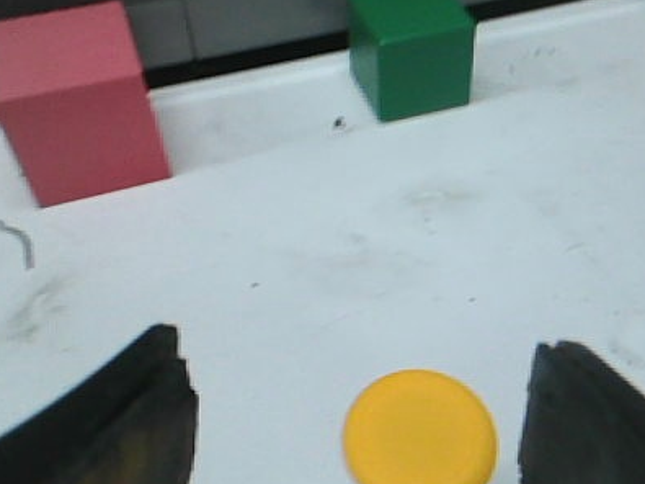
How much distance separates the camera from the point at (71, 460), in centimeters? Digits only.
8.3

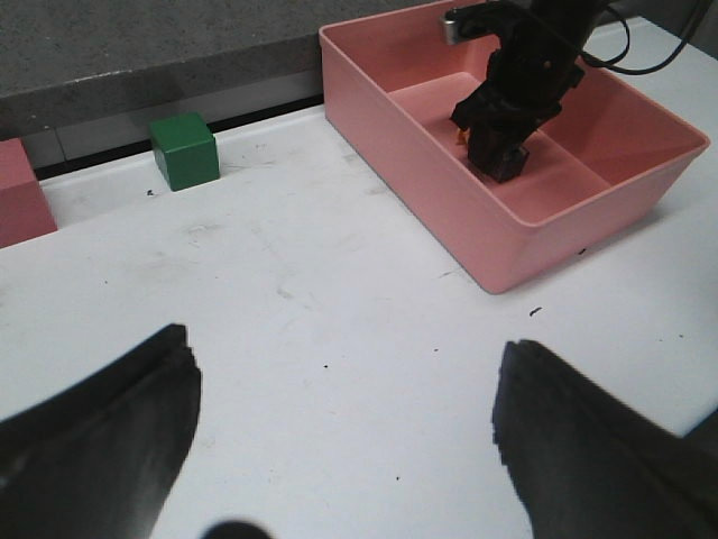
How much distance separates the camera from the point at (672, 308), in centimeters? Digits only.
49.2

